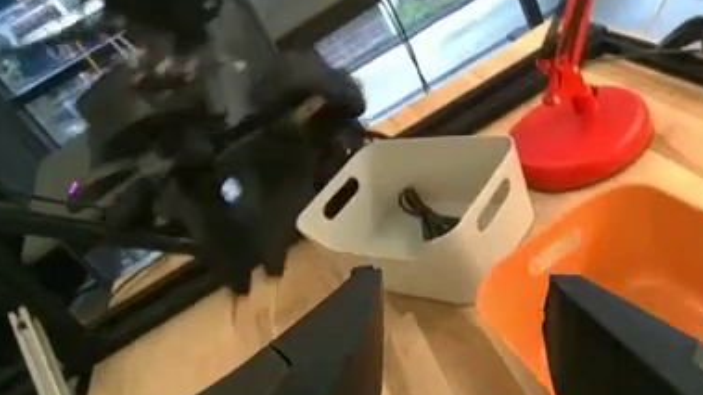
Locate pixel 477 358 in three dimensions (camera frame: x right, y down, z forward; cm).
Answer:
(9.7, 12.3, 45.2)

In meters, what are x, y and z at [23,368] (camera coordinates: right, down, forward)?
(-0.404, 0.211, 0.792)

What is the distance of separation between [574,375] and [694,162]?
491 mm

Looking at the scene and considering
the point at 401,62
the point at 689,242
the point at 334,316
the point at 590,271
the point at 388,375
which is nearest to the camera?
the point at 334,316

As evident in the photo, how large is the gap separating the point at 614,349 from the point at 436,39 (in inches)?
145.51

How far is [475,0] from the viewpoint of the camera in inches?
144.54

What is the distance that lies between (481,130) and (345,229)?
0.733 ft

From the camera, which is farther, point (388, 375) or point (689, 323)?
point (388, 375)

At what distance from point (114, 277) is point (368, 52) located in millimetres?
2890

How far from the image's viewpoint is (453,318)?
0.500 meters

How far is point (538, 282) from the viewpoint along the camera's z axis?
16.07 inches

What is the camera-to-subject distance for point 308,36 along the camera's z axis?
1.066 meters

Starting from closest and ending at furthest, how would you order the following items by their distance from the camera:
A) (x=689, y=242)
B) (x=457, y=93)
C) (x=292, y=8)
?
1. (x=689, y=242)
2. (x=457, y=93)
3. (x=292, y=8)

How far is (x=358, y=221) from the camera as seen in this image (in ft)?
2.124

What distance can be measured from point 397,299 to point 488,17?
3.251 m

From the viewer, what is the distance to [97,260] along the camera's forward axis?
3.110 ft

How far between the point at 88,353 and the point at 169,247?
15.8 centimetres

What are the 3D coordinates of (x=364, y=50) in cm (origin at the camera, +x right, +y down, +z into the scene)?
(8.6, -86.7, 356.4)

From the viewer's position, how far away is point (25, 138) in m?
3.268

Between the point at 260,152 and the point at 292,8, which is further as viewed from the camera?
the point at 292,8

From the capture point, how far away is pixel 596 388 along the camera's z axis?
0.079 meters

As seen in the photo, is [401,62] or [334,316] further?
[401,62]

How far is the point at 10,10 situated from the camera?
130.81 inches
